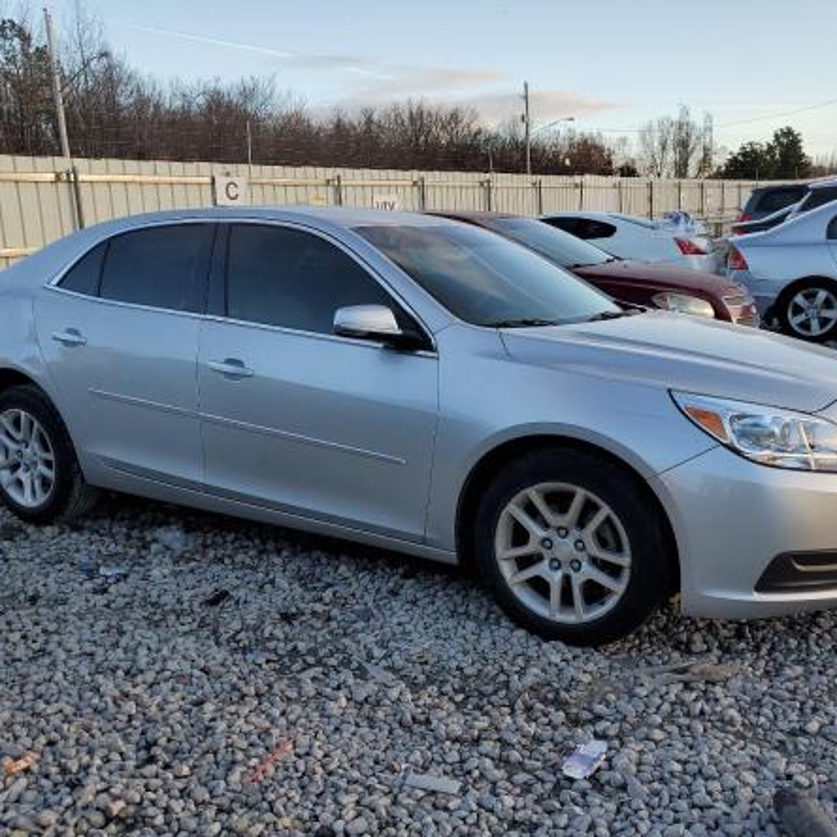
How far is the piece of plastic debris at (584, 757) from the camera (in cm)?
308.8
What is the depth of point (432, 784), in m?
2.984
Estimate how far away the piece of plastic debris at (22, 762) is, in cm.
307.6
